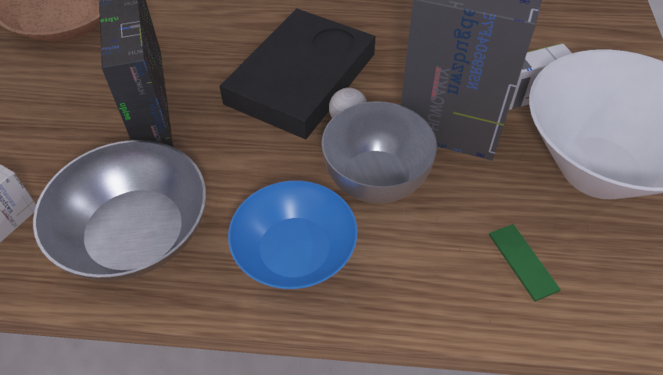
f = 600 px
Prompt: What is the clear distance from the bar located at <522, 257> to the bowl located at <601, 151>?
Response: 65 millimetres

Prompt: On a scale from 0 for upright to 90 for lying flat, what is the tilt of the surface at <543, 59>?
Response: 90 degrees

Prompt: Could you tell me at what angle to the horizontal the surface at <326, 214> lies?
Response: 43 degrees

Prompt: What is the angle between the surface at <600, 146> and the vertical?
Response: 90 degrees

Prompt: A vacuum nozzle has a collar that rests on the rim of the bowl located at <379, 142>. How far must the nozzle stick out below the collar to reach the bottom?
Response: 48 millimetres

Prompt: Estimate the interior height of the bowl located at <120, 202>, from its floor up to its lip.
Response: 39 millimetres

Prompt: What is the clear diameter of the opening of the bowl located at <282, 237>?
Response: 105 millimetres

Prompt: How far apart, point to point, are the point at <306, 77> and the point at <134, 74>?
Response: 181 millimetres

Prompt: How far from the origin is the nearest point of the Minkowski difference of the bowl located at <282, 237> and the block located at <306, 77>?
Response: 79 millimetres

